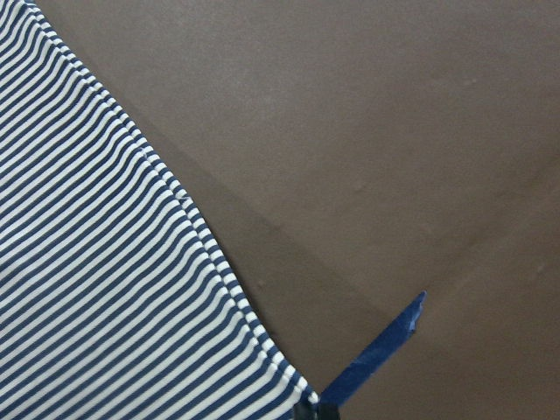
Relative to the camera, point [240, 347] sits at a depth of 7.3 inches.
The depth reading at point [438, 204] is 7.5 inches.
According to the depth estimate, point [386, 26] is 8.1 inches from the camera.
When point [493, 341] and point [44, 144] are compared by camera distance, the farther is point [44, 144].
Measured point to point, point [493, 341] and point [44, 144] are 9.7 inches apart.
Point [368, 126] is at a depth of 7.9 inches.
